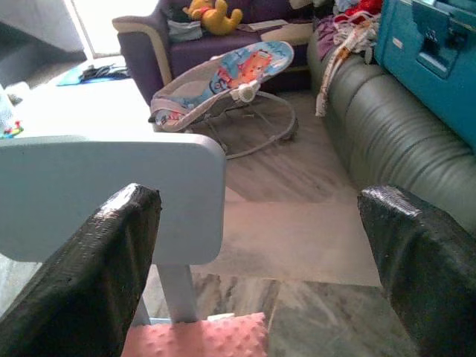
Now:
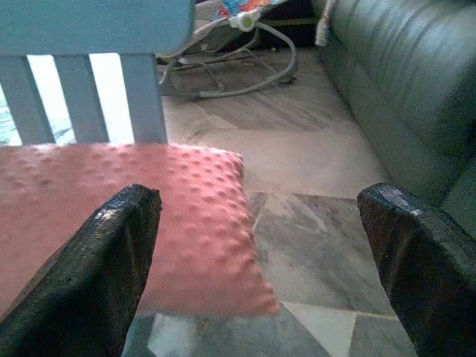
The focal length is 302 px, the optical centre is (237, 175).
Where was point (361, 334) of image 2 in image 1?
out of view
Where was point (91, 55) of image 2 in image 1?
hidden
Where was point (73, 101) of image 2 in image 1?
hidden
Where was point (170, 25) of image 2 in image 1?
[202, 253]
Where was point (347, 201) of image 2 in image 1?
[355, 288]
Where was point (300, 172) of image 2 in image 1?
[308, 254]
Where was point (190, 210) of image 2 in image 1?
out of view
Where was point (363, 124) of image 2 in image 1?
hidden
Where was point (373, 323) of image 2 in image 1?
out of view
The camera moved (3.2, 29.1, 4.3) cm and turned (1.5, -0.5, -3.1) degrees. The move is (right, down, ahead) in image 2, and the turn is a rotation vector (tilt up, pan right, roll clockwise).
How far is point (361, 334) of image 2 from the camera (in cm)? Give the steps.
In image 1: out of view, so can't triangulate
Depth ≈ 55.8 cm
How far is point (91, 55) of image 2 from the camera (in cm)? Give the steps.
In image 1: hidden, so can't triangulate
Depth ≈ 39.0 cm
